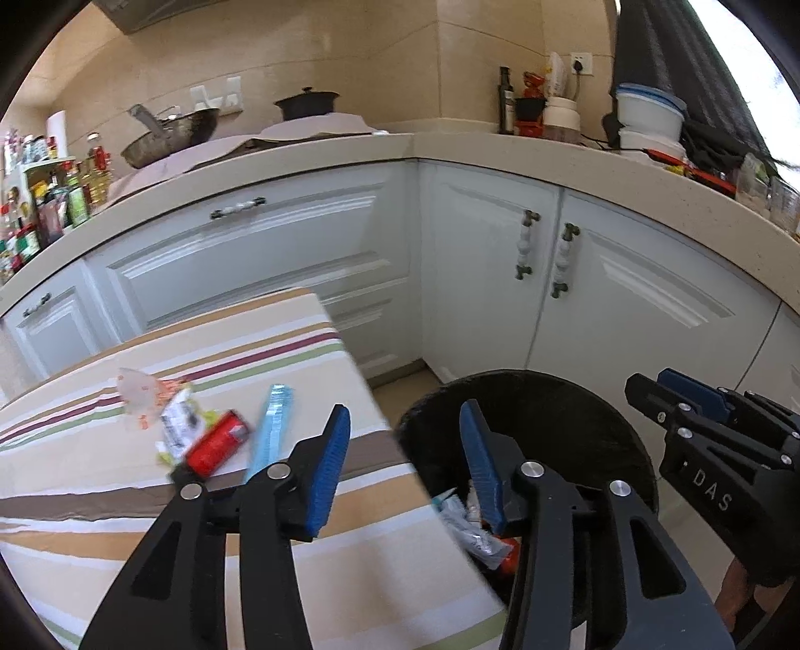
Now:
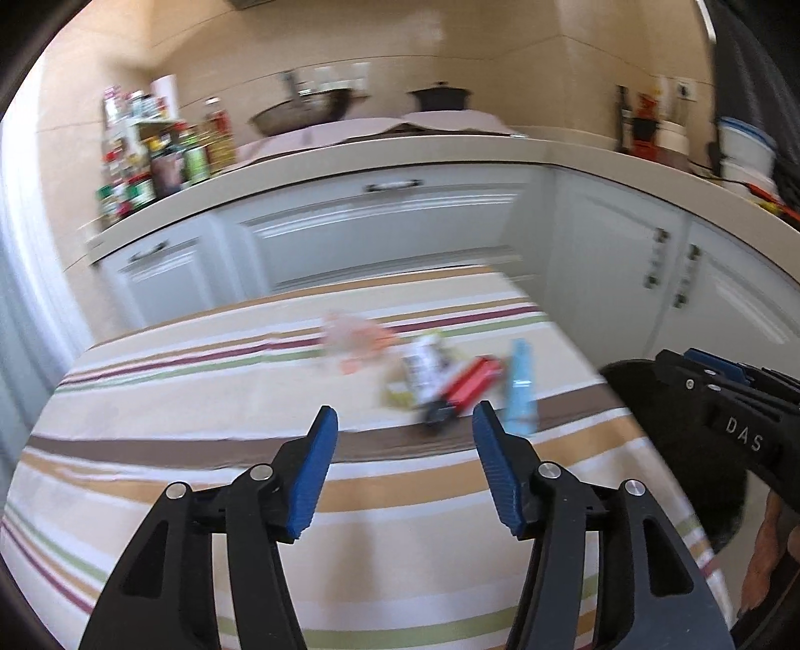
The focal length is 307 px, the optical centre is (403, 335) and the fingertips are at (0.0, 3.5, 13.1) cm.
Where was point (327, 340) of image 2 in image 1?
[123, 398]
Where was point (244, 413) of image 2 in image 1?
[77, 470]
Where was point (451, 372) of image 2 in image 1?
[199, 430]
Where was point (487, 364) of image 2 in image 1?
[234, 420]
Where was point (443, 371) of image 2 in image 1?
[192, 429]
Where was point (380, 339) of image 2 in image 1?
[160, 394]
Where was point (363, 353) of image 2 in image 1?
[153, 408]
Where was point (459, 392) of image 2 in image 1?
[199, 454]
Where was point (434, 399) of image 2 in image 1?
[181, 460]
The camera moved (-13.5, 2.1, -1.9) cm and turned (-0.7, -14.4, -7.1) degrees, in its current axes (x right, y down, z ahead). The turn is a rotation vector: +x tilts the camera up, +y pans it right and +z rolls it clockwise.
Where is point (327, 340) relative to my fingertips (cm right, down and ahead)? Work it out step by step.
Match in image 1: (123, 398)
Lens distortion: too large to triangulate
Depth by eye ≈ 25.9 cm
Right of the camera ≈ -6.6 cm
Down from the camera ≈ 0.4 cm
Offset = (right, down, depth) - fingertips = (-6.6, 0.4, 25.9) - (0.0, 3.5, 13.1) = (-6.6, -3.1, 12.8) cm
Would the fingertips close on that exact spot? no
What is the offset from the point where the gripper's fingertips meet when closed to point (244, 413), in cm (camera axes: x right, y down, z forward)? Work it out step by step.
Match in image 1: (77, 470)
Lens distortion: too large to triangulate
Depth by eye ≈ 22.4 cm
Right of the camera ≈ -13.2 cm
Down from the camera ≈ 6.5 cm
Offset = (right, down, depth) - fingertips = (-13.2, 6.5, 22.4) - (0.0, 3.5, 13.1) = (-13.2, 3.0, 9.3) cm
Would the fingertips close on that exact spot? no
